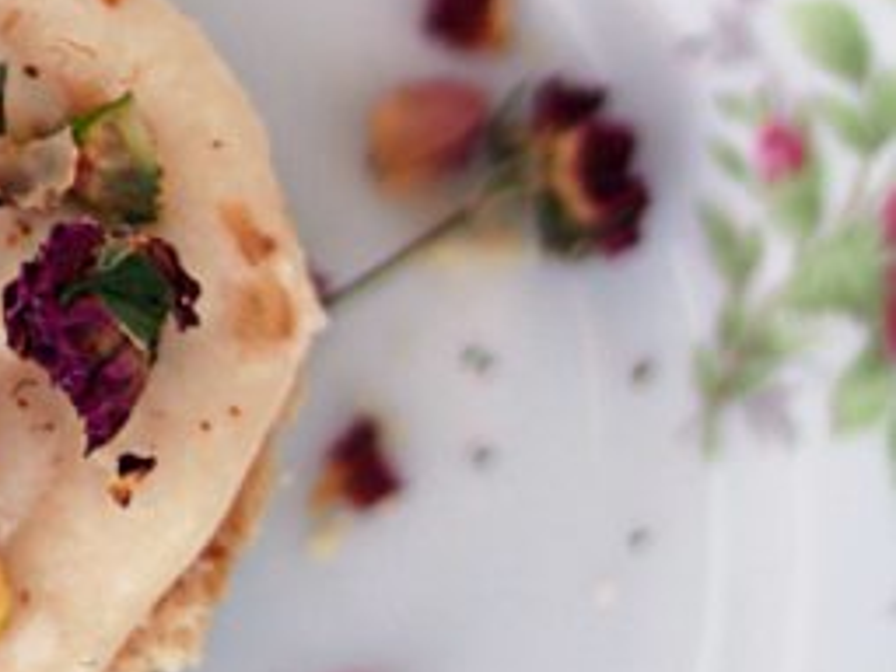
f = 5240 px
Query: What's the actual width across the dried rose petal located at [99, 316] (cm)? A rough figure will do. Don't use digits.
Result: One centimetre
